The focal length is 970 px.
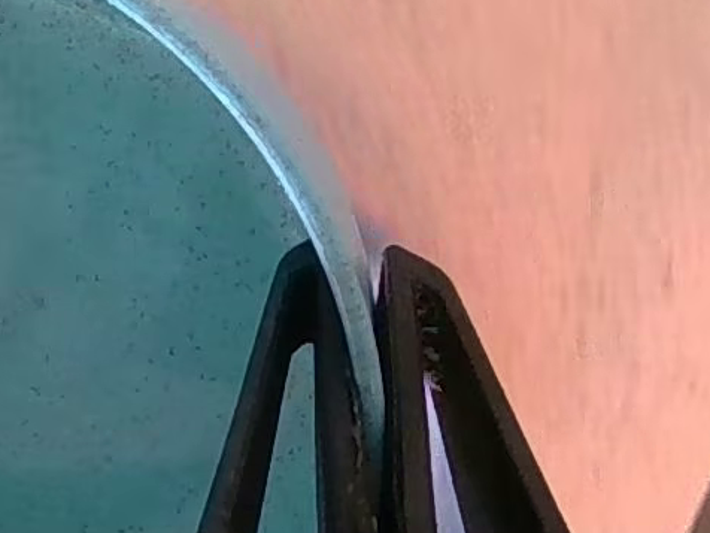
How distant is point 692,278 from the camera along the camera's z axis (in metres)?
0.275

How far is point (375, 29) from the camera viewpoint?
241 millimetres

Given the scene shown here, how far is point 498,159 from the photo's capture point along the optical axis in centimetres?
25.5

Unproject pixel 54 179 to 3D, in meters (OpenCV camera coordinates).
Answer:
(-0.061, -0.018, 0.194)

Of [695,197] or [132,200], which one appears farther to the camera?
[695,197]

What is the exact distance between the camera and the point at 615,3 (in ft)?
0.825

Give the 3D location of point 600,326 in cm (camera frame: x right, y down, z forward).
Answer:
(6.6, 1.7, 27.3)

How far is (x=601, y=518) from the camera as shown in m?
0.287

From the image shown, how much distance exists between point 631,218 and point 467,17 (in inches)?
2.77

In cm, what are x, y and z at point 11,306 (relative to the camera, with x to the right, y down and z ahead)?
(-7.4, 0.9, 20.3)

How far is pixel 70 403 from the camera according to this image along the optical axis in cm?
20.7

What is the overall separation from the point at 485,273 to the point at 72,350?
11.2 centimetres

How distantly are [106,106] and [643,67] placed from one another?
14.2 centimetres

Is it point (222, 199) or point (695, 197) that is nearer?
point (222, 199)

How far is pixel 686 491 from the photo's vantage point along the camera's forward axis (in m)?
0.292

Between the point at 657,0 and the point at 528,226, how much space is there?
0.064 metres

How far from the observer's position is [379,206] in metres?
0.251

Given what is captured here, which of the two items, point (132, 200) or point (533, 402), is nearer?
point (132, 200)

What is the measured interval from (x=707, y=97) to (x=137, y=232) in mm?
155

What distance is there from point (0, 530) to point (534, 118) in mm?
164

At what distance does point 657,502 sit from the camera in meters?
0.290
